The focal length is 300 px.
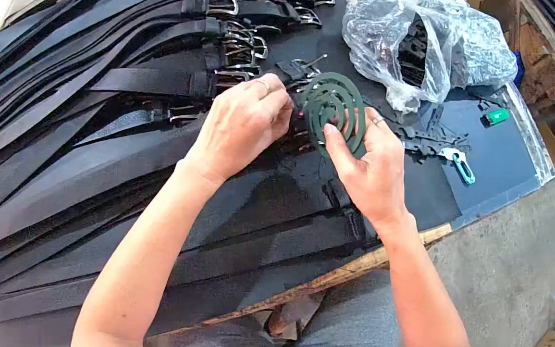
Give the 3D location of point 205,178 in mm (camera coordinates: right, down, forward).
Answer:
(-70, 4, 281)

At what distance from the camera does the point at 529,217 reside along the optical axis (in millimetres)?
1288

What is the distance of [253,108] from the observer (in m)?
0.27

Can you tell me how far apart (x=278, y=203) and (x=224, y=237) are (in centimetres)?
8.0

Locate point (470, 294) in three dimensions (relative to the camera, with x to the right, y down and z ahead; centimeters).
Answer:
(93.5, 55.3, 111.5)

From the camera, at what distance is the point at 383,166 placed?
0.26 metres

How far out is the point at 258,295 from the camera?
34.5 centimetres

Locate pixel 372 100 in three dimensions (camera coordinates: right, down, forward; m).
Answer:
(0.144, -0.115, 0.432)

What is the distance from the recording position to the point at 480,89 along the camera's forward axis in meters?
0.48

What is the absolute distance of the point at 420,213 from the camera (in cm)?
38.9

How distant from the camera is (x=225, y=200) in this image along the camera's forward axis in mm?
370

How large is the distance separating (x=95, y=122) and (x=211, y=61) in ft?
0.62

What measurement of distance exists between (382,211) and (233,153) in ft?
0.51

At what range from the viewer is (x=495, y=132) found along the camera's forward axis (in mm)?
445

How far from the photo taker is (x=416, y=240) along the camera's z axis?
0.28 meters
